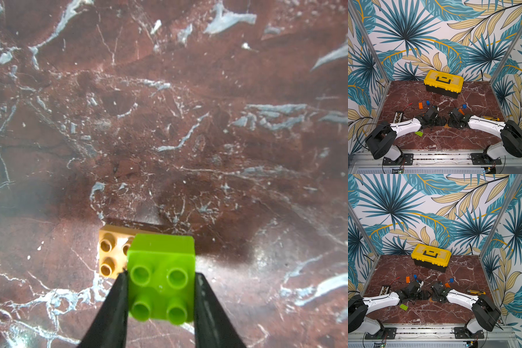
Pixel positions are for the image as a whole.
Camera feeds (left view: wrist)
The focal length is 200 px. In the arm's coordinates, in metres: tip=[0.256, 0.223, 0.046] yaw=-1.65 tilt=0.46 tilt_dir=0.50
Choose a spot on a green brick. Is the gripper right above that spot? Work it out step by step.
Green brick: pixel (162, 252)
Where the gripper would land: (161, 282)
Error right in the picture ≈ 0.002 m
Error up in the picture ≈ 0.016 m
Picture right, in the arm's axes = (cos(yaw), sin(yaw)) = (cos(-1.65), sin(-1.65)) = (-0.079, -0.997)
Picture up, in the arm's axes = (-sin(yaw), cos(yaw)) = (0.997, -0.079)
Move = error right × picture right + error up × picture up = 0.002 × (-0.079, -0.997) + 0.016 × (0.997, -0.079) = (0.016, -0.003) m
Target = tip + move = (0.256, 0.223) + (0.016, -0.003) = (0.272, 0.220) m
Distance to move = √(0.016² + (-0.003)²) = 0.016 m
Lined up (within 0.02 m)? 0.016 < 0.02, so yes
